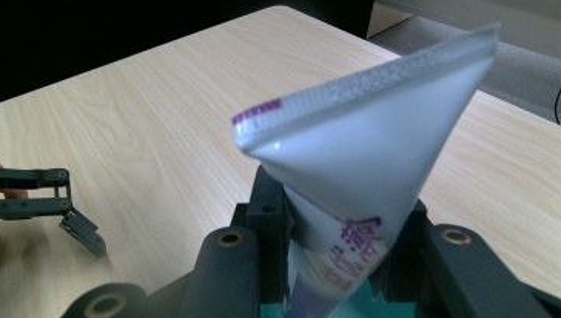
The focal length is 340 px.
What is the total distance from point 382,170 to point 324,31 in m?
0.505

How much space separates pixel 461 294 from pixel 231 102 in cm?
37.2

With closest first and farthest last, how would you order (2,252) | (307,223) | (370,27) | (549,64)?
(307,223)
(2,252)
(549,64)
(370,27)

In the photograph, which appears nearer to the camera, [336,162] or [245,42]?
[336,162]

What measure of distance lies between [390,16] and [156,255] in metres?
2.071

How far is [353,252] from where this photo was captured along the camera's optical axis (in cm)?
7.6

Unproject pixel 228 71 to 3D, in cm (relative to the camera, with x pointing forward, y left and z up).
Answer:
(46.0, 7.0, 11.8)

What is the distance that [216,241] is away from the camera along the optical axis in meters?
0.071

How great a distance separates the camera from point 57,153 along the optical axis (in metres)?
0.368

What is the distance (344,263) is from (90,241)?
237 millimetres

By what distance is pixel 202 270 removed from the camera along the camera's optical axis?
0.062 meters

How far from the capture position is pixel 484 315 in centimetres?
4.9

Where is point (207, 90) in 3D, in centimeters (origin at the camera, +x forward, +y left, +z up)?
(43.1, 9.2, 8.7)

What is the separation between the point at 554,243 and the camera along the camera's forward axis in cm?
23.7

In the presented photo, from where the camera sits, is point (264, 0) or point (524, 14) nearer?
point (264, 0)

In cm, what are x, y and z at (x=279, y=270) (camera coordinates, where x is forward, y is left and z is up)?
(8.0, 0.0, -2.7)

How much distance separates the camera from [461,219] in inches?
10.17

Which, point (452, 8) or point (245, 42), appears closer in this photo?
point (245, 42)

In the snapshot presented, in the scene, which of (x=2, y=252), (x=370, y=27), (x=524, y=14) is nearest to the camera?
(x=2, y=252)

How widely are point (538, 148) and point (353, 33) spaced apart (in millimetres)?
1176

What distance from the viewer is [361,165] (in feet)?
0.200

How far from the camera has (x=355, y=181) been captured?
0.206 feet

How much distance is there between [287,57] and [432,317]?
0.442 m
